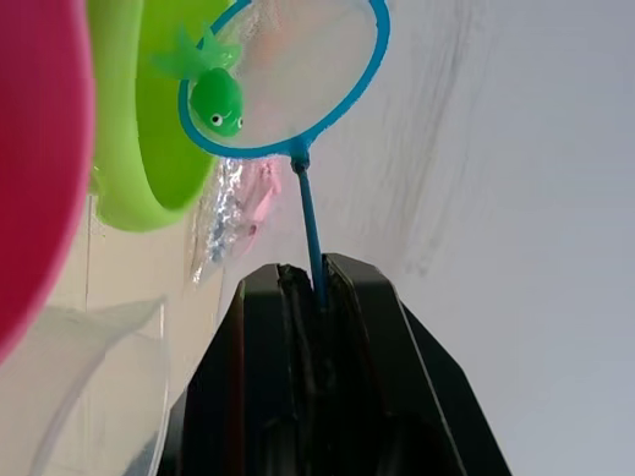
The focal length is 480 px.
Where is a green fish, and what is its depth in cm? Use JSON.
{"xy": [217, 97], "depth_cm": 16.9}
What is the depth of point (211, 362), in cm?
6.8
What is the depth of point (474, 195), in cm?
67.0
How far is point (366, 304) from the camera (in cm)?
7.0
